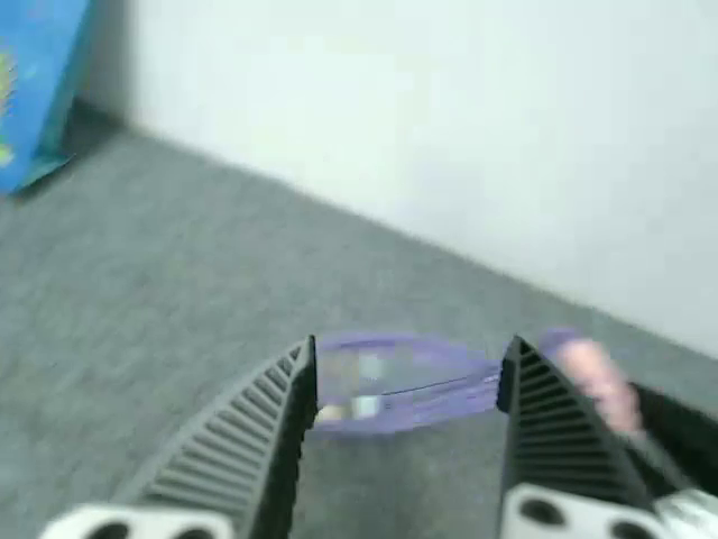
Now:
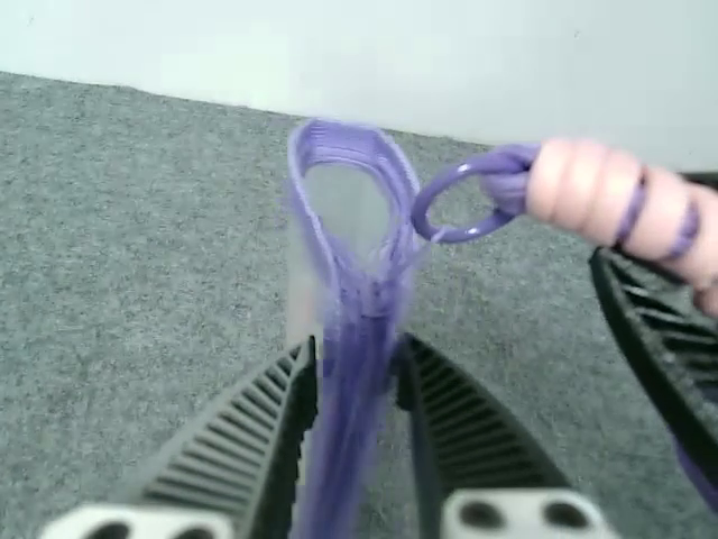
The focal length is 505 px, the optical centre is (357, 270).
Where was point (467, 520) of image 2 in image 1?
on the gripper
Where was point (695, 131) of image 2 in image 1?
out of view
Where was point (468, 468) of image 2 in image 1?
on the gripper
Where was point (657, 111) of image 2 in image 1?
out of view
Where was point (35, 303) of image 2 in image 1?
[188, 322]
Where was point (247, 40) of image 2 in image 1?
[401, 163]
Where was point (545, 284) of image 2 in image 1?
hidden
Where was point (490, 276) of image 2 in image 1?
hidden
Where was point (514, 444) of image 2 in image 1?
on the gripper
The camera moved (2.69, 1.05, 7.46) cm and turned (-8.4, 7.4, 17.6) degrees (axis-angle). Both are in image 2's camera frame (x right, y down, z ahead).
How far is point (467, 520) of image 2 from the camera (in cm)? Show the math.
Same point in image 1: it moves with the camera, so can't triangulate
Depth ≈ 7.3 cm
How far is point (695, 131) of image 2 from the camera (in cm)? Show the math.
Same point in image 1: out of view, so can't triangulate
Depth ≈ 57.4 cm
